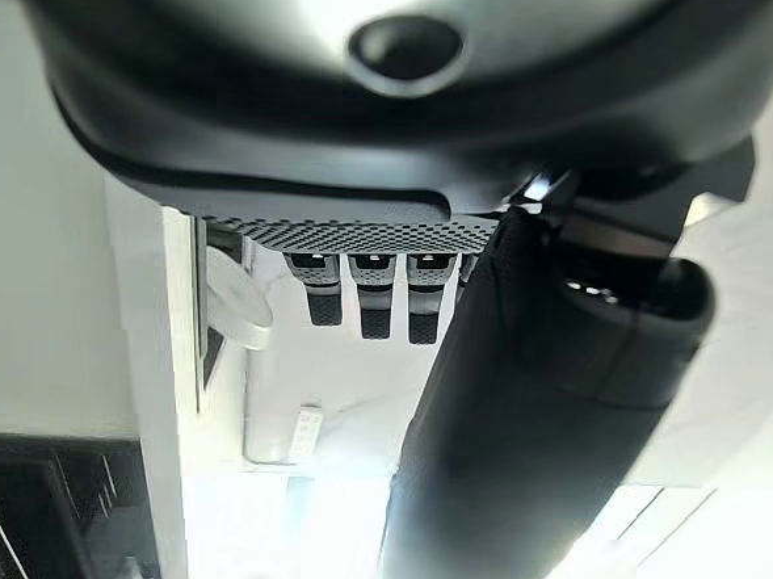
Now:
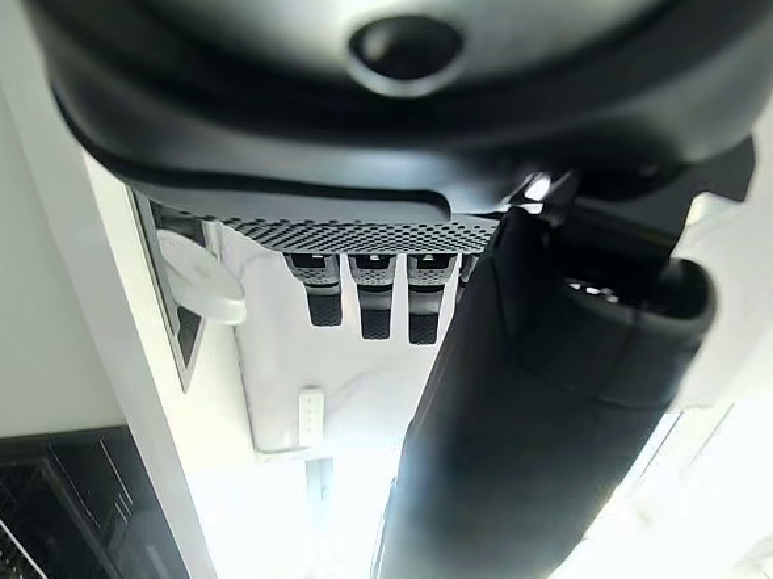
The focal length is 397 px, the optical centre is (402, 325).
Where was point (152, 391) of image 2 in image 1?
[174, 410]
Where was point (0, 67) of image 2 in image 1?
hidden
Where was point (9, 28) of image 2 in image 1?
hidden
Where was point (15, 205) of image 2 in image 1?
[79, 221]
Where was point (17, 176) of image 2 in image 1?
[88, 196]
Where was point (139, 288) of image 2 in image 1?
[180, 310]
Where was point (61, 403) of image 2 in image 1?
[79, 408]
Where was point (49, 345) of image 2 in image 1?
[81, 353]
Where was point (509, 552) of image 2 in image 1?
on the gripper
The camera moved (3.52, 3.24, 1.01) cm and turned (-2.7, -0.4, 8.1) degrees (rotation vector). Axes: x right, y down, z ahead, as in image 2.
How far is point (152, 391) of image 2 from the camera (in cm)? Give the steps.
Same point in image 1: (174, 410)
Lens distortion: small
Without the rotation = (174, 410) rotated by (2.7, 0.4, -8.1) degrees = (193, 421)
Disparity in x = 193 - 152 = 41 px
Pixels from centre = 193 - 402 = -209 px
Depth = (focal length * move right - pixels from centre * move ahead) / disparity = (397 * 3.52 - (-209) * 1.01) / 41 = (1397.44 - (-211.09)) / 41 = 1608.53 / 41 = 39.2 cm
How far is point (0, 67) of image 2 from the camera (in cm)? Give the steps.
Same point in image 1: hidden, so can't triangulate
Estimated depth ≈ 23.5 cm
